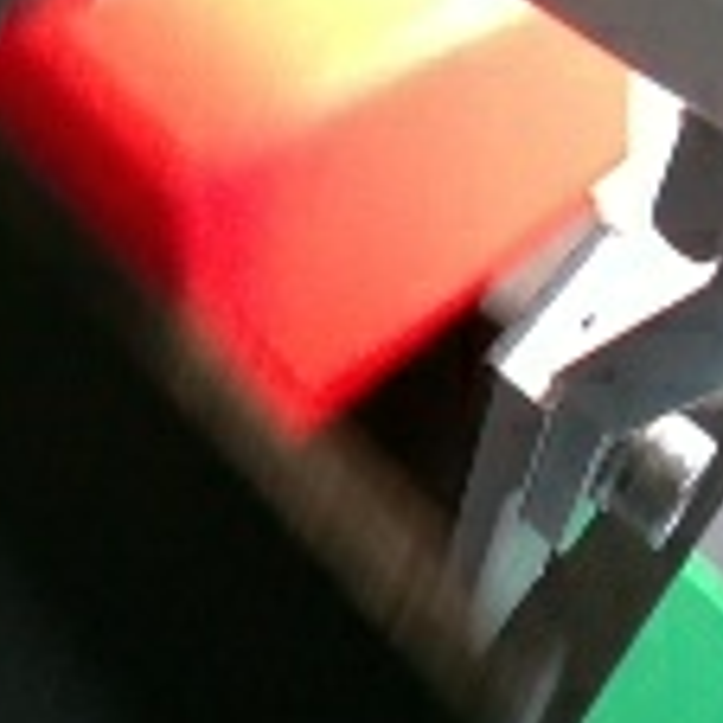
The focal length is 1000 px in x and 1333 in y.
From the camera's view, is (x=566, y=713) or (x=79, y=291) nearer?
(x=79, y=291)

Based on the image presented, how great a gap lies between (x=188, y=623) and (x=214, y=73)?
45 millimetres

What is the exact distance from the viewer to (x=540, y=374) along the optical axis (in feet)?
0.367

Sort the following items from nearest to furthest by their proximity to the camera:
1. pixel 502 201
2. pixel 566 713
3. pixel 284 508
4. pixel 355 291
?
pixel 284 508, pixel 355 291, pixel 502 201, pixel 566 713

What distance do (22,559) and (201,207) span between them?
0.138 ft

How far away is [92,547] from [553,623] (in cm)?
9.0

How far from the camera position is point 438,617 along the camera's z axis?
0.080m

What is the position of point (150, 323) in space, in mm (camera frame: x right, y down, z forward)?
(-20, -3, 92)

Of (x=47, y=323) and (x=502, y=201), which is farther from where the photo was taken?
(x=502, y=201)

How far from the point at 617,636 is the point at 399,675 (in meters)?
0.095

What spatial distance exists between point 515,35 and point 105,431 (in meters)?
0.072

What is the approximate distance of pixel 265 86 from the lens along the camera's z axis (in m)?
0.112

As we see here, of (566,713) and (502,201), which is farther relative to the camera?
(566,713)

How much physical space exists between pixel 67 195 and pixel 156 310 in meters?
0.021

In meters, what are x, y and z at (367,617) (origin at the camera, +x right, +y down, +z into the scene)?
(0.001, 0.016, 0.084)

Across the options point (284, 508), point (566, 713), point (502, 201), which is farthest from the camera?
point (566, 713)

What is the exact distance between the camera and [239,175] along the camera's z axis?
0.107 m

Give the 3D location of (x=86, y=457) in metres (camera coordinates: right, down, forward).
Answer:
(-0.029, 0.007, 0.103)

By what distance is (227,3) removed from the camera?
12.1 cm

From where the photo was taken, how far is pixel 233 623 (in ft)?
0.314

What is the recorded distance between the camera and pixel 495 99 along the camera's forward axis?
13.9cm

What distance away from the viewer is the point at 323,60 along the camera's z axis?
11.8 cm

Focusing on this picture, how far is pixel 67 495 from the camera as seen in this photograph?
10.8 cm
